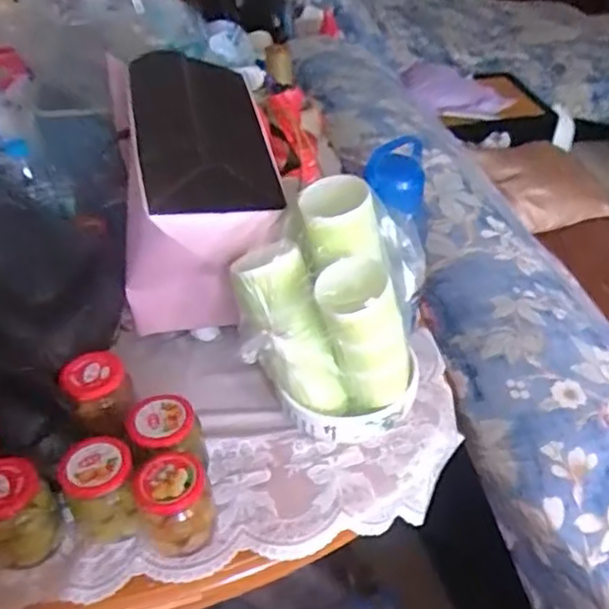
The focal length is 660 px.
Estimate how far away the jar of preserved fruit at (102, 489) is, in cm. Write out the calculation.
Opposite edges: (97, 436), (97, 543)
Actual span ~ 12.0 cm
Span in pixels = 543 - 436 = 107 px
Depth = focal length * actual span / span in pixels = 660 * 12.0 / 107 = 74.0 cm
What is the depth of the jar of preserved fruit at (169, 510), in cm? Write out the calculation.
Opposite edges: (174, 452), (174, 556)
Actual span ~ 11.6 cm
Span in pixels = 556 - 452 = 104 px
Depth = focal length * actual span / span in pixels = 660 * 11.6 / 104 = 73.6 cm
